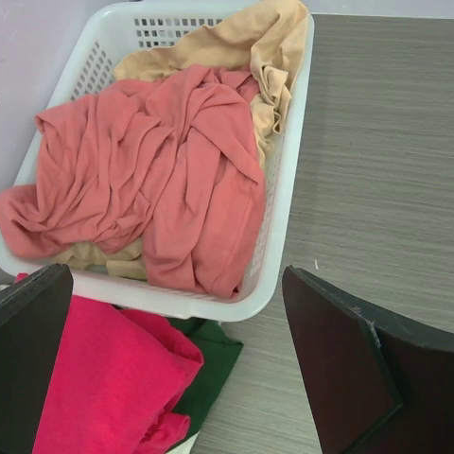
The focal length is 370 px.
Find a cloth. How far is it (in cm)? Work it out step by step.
Pixel: (163, 165)
Endpoints: (40, 149), (264, 189)
Span in pixels = √((264 - 40)² + (189 - 149)²) = 228 px
Actual span ≈ 21.7 cm
Distance from the camera = focal length · actual span / span in pixels = 370 · 21.7 / 228 = 35.2 cm
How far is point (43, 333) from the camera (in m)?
0.121
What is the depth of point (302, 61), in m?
0.360
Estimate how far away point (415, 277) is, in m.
0.377
